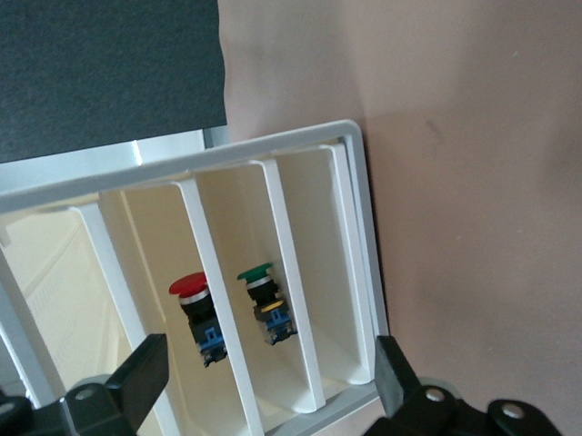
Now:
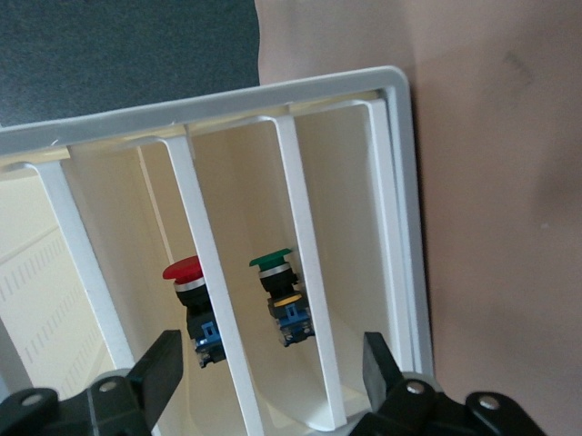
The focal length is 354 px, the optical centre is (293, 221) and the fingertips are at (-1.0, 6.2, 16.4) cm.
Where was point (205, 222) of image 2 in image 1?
[210, 245]
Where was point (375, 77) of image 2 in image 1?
[336, 129]
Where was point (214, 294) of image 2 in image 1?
[217, 304]
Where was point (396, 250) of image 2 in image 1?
[358, 259]
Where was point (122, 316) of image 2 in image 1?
[144, 326]
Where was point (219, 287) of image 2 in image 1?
[222, 297]
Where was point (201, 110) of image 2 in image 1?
[208, 159]
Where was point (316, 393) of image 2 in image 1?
[297, 383]
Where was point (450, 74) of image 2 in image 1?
[391, 129]
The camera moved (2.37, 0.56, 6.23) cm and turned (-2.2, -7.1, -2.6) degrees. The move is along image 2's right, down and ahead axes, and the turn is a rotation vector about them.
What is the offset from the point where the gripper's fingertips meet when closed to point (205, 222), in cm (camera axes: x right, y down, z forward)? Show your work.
Same point in image 1: (210, 245)
Lens distortion: small
With the camera's turn undone = (210, 245) rotated by (2.2, 7.1, 2.6) degrees = (255, 228)
Shift in x = 255 - 205 = 50 px
Pixels from centre = 255 - 293 = -38 px
Depth = (focal length · move right - pixels from centre · move ahead) / shift = (354 · 2.37 - (-38) · 6.23) / 50 = (838.98 - (-236.74)) / 50 = 1075.72 / 50 = 21.5 cm
Right of the camera = (x - centre x) · depth / focal length = (205 - 293) · 21.5 / 354 = -5.3 cm
Down from the camera = (y - centre y) · depth / focal length = (222 - 221) · 21.5 / 354 = 0.1 cm
From the fingertips = (right, down, depth) - fingertips = (-5.3, 0.1, 21.5) - (-1.0, 6.2, 16.4) = (-4.3, -6.1, 5.1) cm
Is that point where the fingertips would close? no
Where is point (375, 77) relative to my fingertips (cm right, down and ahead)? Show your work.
Same point in image 1: (336, 129)
Lens distortion: small
With the camera's turn undone = (336, 129) rotated by (2.2, 7.1, 2.6) degrees = (387, 115)
Shift in y = 115 - 77 = 38 px
Pixels from centre = 115 - 221 = -106 px
Depth = (focal length · move down - pixels from centre · move ahead) / shift = (354 · 0.56 - (-106) · 6.23) / 38 = (198.24 - (-660.38)) / 38 = 858.62 / 38 = 22.6 cm
Right of the camera = (x - centre x) · depth / focal length = (375 - 293) · 22.6 / 354 = 5.2 cm
Down from the camera = (y - centre y) · depth / focal length = (77 - 221) · 22.6 / 354 = -9.2 cm
From the fingertips = (right, down, depth) - fingertips = (5.2, -9.2, 22.6) - (-1.0, 6.2, 16.4) = (6.2, -15.4, 6.2) cm
Is that point where the fingertips would close? no
